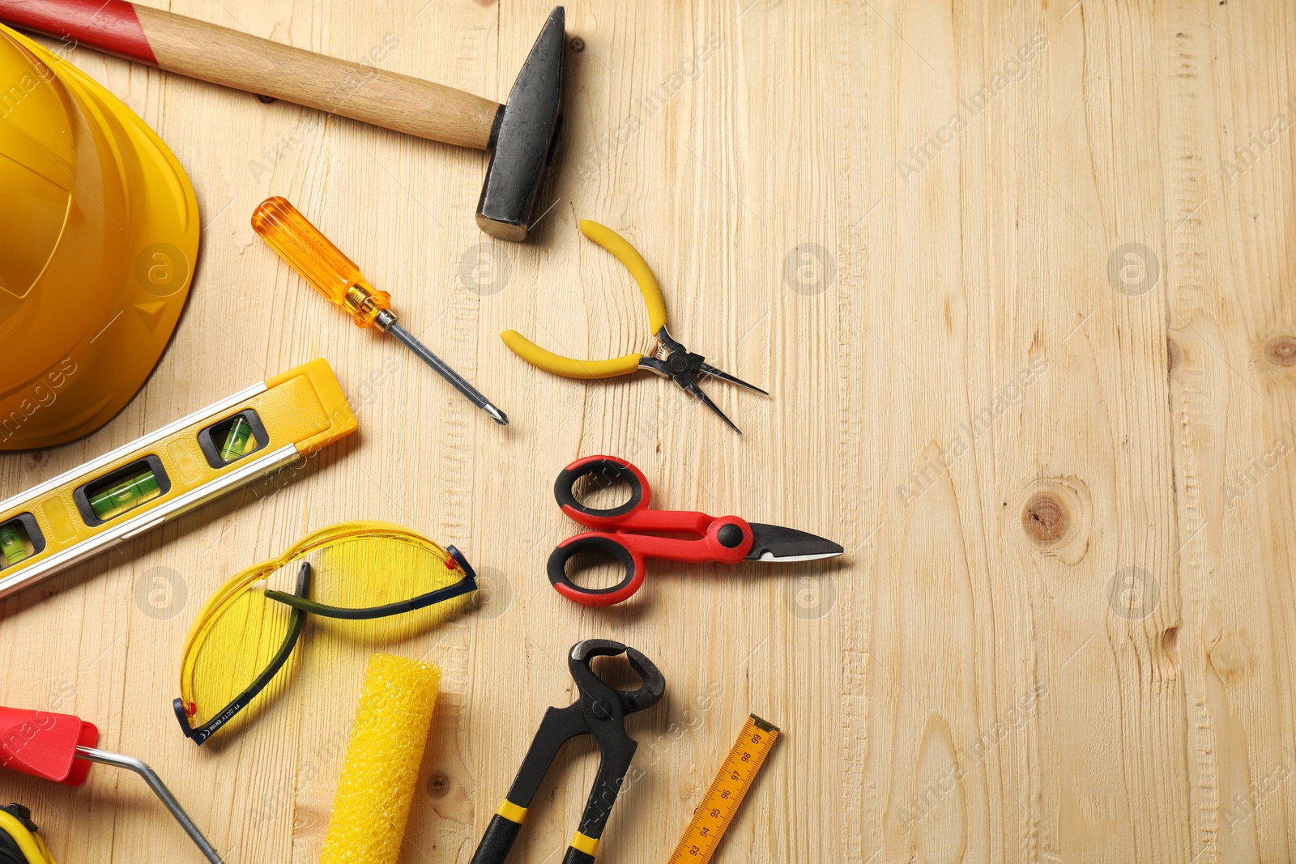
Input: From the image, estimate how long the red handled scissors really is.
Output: 130 millimeters
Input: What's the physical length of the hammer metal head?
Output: 113 millimeters
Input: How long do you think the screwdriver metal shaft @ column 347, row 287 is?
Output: 157 millimeters
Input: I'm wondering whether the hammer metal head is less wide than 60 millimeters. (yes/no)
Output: Yes
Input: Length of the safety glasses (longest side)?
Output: 151 millimeters
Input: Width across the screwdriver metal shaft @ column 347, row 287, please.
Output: 20 millimeters
